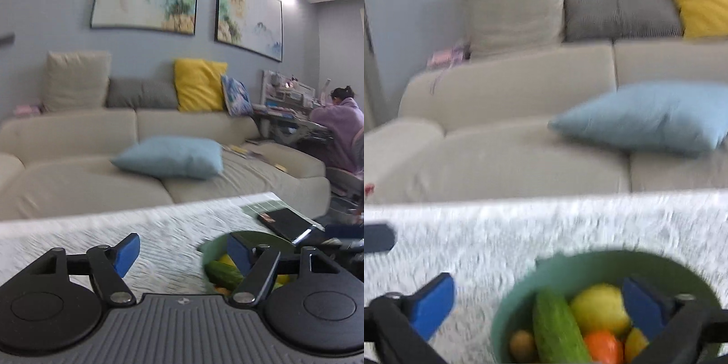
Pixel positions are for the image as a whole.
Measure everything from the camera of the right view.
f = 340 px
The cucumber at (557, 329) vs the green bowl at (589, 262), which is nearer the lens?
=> the cucumber
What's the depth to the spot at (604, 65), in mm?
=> 1251 mm
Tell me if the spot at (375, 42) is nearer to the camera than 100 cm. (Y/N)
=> N
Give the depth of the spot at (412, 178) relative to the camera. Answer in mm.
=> 883 mm
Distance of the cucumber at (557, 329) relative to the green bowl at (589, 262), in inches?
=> 4.1 in
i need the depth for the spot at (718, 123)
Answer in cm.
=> 67.0 cm
